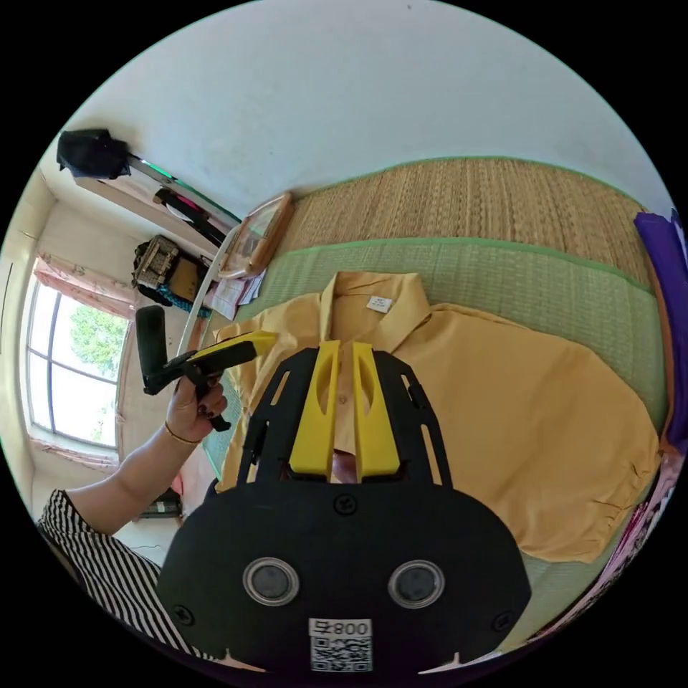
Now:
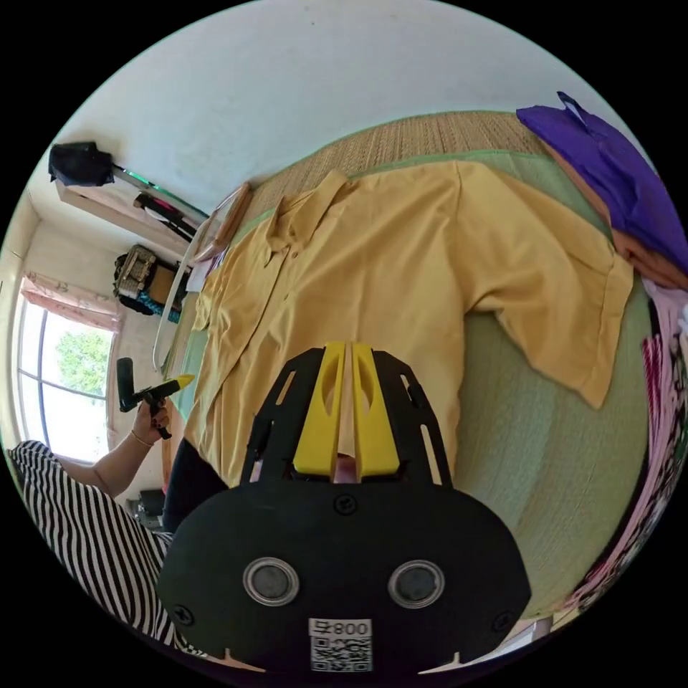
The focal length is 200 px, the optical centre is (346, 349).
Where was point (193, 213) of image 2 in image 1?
[222, 214]
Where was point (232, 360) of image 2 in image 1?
hidden
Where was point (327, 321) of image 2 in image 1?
hidden
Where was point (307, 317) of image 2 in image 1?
hidden
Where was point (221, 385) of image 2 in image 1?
hidden
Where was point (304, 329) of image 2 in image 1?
hidden
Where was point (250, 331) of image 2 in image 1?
hidden
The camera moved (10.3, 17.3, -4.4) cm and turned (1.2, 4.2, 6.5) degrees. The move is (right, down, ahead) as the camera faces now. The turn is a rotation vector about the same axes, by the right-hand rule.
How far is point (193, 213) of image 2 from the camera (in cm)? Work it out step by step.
Match in image 1: (222, 214)
Lens distortion: too large to triangulate
Estimated depth: about 74.2 cm
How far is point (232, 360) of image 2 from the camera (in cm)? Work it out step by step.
Match in image 1: hidden, so can't triangulate
Estimated depth: about 35.9 cm
